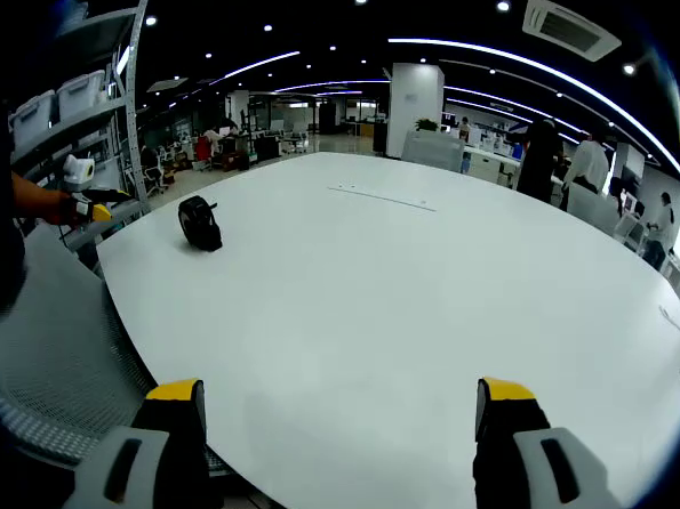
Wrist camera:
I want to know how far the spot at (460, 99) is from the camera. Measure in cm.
516.0 cm
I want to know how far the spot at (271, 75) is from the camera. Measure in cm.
521.1 cm
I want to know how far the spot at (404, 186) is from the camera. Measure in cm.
69.8 cm
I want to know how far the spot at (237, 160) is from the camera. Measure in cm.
415.4 cm
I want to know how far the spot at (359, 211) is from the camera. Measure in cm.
50.8 cm
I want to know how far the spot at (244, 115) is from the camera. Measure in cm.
490.0 cm
